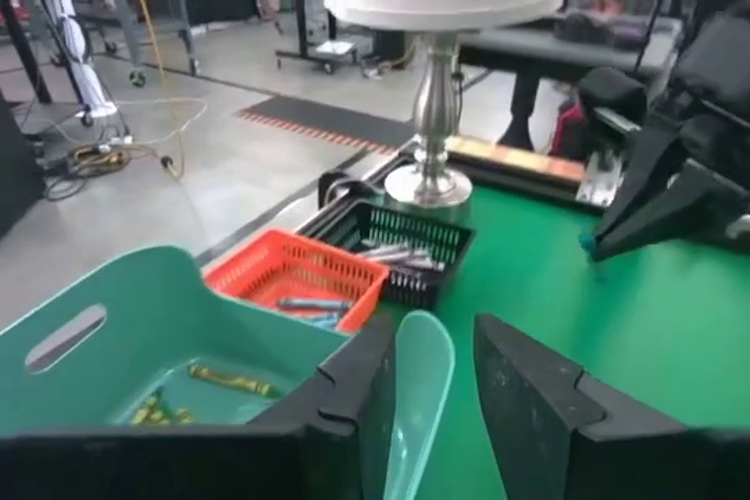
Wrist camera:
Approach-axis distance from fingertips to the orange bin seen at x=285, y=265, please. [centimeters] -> 37.6 centimeters
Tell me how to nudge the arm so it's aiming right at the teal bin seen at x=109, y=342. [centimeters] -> left 23.4 centimeters; down 12.8 centimeters
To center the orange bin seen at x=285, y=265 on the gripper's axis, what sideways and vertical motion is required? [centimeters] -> left 13.6 centimeters; down 13.1 centimeters
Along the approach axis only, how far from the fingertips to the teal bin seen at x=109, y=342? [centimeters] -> 20.5 centimeters
